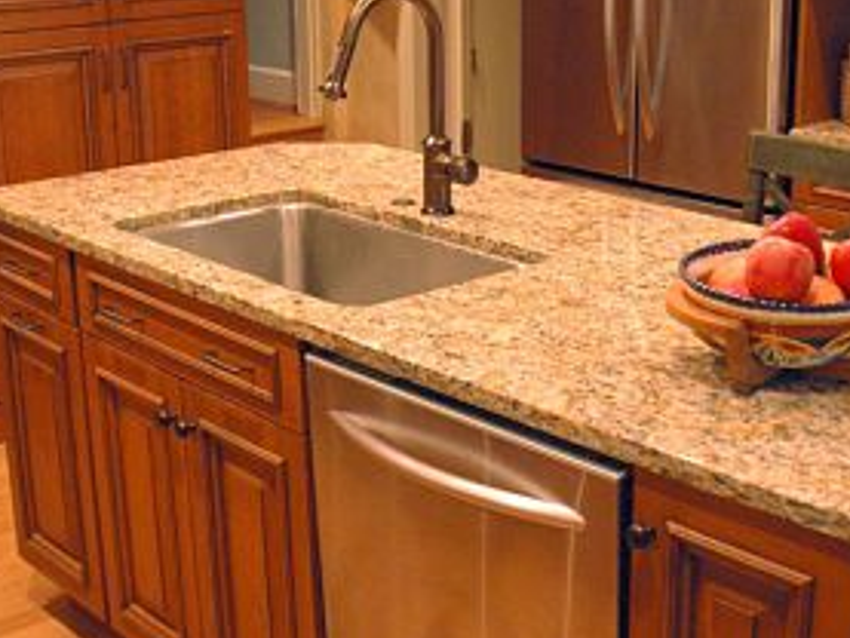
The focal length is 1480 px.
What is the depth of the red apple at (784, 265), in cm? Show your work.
Endpoints: (744, 269), (815, 269)
Physical size ≈ 8.5 cm
Apparent size = 815 − 744 = 71 px
Depth = focal length × physical size ÷ apparent size = 1480 × 8.5 ÷ 71 = 177.2 cm
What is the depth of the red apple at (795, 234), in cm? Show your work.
Endpoints: (769, 223), (825, 272)
Physical size ≈ 9.5 cm
Apparent size = √((825 − 769)² + (272 − 223)²) = 74 px
Depth = focal length × physical size ÷ apparent size = 1480 × 9.5 ÷ 74 = 190.0 cm
